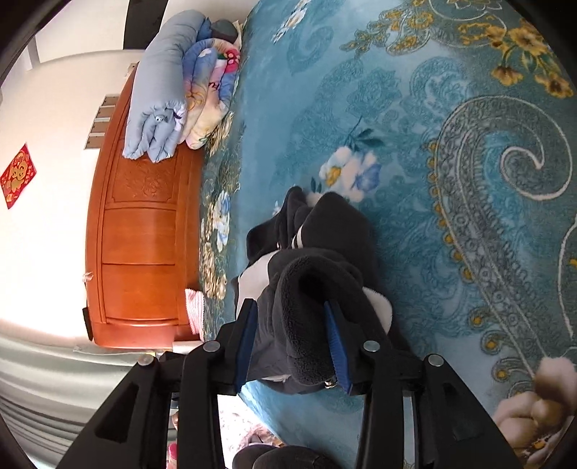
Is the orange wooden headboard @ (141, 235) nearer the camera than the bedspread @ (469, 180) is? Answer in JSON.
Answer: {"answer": false}
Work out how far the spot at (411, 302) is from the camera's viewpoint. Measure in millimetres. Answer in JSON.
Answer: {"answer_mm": 179}
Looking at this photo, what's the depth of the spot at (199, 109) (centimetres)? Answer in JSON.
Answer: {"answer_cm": 67.5}
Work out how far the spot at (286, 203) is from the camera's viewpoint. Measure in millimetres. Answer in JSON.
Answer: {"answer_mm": 320}
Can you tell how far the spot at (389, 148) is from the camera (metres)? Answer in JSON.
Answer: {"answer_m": 0.198}
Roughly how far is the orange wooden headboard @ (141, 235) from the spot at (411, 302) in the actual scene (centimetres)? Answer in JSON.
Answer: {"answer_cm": 105.6}
